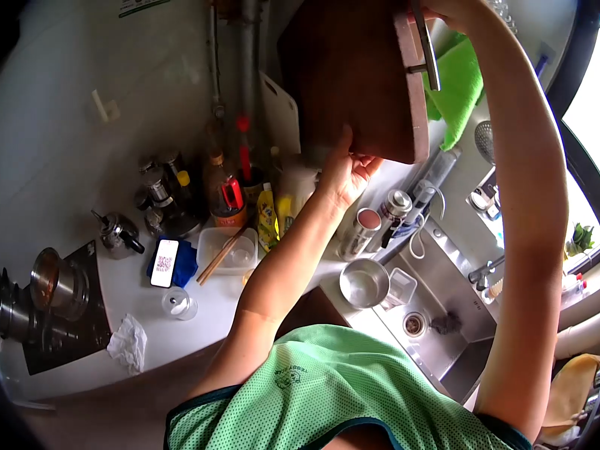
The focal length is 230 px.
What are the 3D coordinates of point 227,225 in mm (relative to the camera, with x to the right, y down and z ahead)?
(-204, 2, 628)

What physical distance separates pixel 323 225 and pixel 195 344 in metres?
0.497

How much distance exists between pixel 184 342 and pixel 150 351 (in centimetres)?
11.9

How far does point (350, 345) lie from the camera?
0.368m

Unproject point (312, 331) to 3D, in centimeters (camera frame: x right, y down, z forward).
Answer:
(2.6, 23.0, 46.1)

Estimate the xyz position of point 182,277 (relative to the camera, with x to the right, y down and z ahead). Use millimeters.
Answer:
(-338, 154, 595)

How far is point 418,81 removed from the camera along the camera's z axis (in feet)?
0.592

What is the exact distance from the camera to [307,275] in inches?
12.92

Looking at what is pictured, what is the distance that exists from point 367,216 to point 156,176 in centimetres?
60.1

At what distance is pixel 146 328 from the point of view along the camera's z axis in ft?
1.676

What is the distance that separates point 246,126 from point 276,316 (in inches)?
18.17

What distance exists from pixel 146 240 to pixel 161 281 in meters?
0.182

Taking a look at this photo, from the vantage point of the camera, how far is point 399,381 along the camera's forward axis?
21.5cm

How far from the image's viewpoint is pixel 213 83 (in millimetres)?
552

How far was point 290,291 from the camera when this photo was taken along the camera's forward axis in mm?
317

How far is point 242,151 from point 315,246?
0.390 metres

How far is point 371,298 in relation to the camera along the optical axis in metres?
0.627

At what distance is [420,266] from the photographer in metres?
0.930
